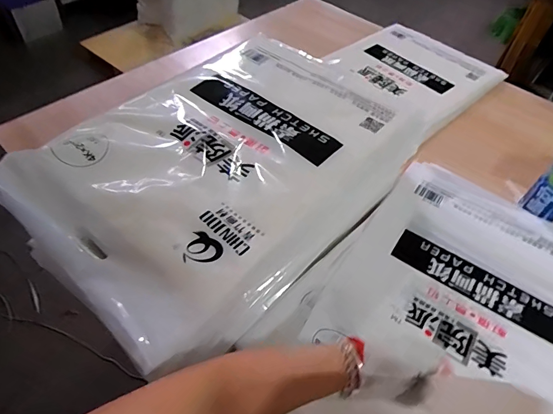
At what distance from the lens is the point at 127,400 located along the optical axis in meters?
0.336

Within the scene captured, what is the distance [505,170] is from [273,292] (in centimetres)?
65.1

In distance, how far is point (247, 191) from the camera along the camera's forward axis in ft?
1.823

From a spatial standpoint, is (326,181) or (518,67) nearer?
(326,181)

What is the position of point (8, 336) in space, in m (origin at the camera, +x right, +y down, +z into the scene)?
(-0.934, 0.453, 1.309)

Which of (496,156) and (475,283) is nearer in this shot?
(475,283)

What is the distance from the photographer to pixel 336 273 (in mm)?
678

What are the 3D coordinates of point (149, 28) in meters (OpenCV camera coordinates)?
(-0.762, -1.065, 2.315)

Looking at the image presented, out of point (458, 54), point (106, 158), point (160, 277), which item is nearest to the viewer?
point (160, 277)

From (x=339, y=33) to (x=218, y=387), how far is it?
142.1 centimetres

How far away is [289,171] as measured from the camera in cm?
58.1

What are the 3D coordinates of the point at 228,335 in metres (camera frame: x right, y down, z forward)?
(-0.069, 0.182, 0.558)

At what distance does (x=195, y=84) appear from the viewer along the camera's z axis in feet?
2.288

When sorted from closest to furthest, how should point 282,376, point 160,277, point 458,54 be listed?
1. point 282,376
2. point 160,277
3. point 458,54

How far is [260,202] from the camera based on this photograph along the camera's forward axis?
1.791 feet

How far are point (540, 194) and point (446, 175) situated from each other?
0.166 metres

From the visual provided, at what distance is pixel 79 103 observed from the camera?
1006 mm

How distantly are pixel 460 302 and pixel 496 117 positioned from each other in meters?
0.634

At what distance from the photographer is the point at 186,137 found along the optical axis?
60.3 centimetres

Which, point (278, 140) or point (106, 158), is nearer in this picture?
point (106, 158)

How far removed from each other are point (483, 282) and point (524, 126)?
22.62 inches

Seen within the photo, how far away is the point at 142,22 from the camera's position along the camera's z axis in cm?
232.0

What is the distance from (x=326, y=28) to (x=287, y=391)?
1.366m
